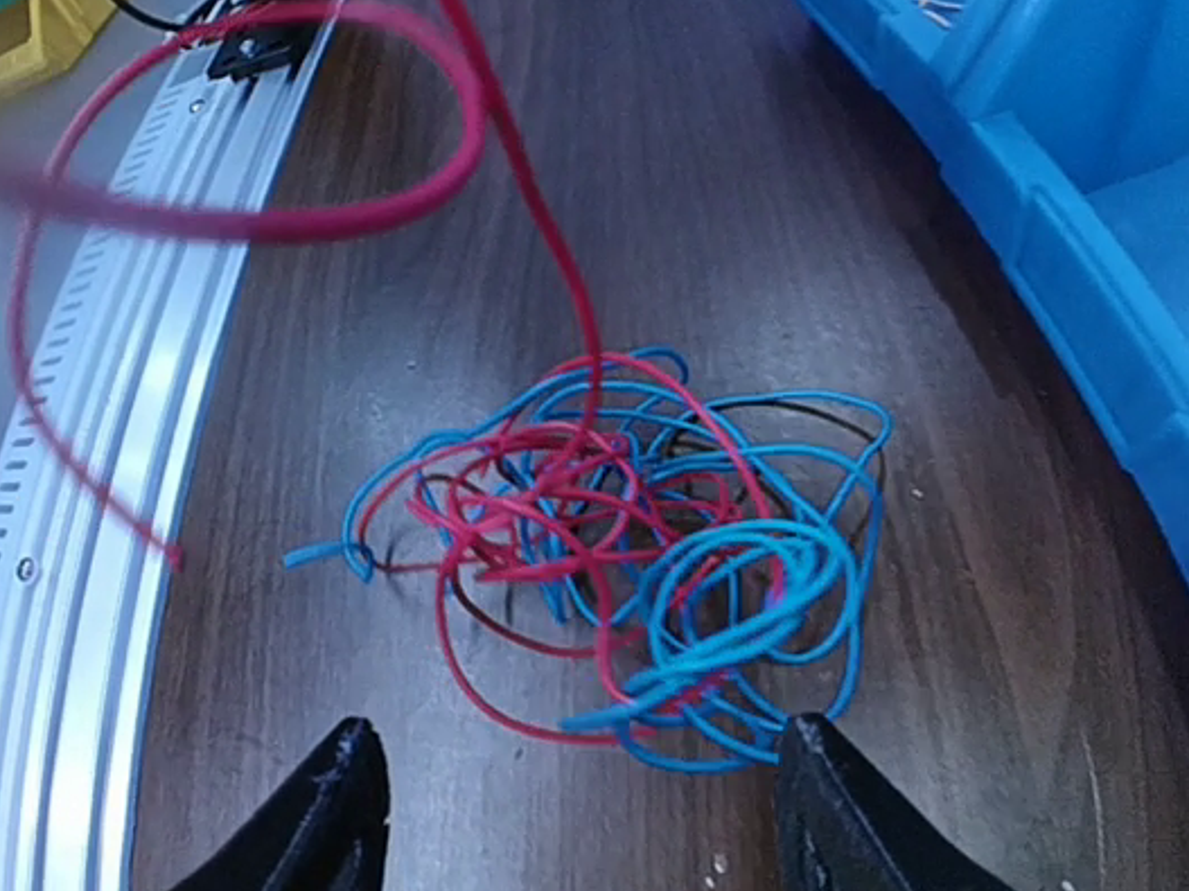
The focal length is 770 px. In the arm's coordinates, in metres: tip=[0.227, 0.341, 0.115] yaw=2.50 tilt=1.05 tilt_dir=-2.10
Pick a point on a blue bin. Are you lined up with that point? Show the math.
Blue bin: at (1090, 107)
Where the gripper would land if lowered vertically: (662, 790)
Offset right in the image ≈ 0.158 m
Offset up in the image ≈ 0.161 m
Image right, in the arm's axes = (cos(yaw), sin(yaw)) = (cos(2.50), sin(2.50)) = (-0.801, 0.598)
Image up, in the arm's axes = (-sin(yaw), cos(yaw)) = (-0.598, -0.801)
Move = offset right × image right + offset up × image up = 0.158 × (-0.801, 0.598) + 0.161 × (-0.598, -0.801) = (-0.223, -0.034) m
New position = tip + move = (0.227, 0.341) + (-0.223, -0.034) = (0.004, 0.307) m
Length of the move = √((-0.223)² + (-0.034)²) = 0.226 m
Lined up (within 0.02 m)? 0.226 ≥ 0.02, so no
